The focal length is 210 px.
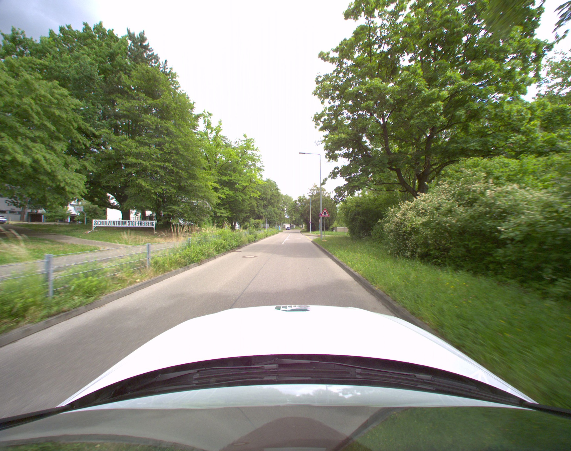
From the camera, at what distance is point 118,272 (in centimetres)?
523

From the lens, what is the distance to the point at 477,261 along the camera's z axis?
571 cm

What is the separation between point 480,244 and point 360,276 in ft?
10.4

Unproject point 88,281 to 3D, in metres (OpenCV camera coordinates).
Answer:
(-4.10, 1.16, 4.37)

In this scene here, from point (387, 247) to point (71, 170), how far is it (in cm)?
1671

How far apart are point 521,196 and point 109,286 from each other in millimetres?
9605

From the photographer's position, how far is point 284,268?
25.2ft

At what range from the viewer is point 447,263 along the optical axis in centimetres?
653

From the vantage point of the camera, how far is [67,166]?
13.1 metres

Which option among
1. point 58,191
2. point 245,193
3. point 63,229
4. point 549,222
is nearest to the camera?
point 549,222

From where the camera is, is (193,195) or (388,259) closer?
(388,259)

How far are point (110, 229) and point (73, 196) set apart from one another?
572cm

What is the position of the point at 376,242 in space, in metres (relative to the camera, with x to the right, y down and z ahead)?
(5.27, 1.10, 12.94)

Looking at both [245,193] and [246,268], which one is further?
[245,193]

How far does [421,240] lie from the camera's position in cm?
696

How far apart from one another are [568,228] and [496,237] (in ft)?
5.23

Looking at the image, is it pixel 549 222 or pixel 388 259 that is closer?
pixel 549 222

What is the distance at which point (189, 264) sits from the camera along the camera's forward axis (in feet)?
25.3

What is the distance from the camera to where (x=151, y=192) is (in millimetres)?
17246

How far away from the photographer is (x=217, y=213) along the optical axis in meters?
32.0

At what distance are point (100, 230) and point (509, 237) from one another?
22.6m

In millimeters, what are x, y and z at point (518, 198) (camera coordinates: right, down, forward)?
(5261, -589, 4906)

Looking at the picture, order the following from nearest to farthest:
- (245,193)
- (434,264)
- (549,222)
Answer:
1. (549,222)
2. (434,264)
3. (245,193)
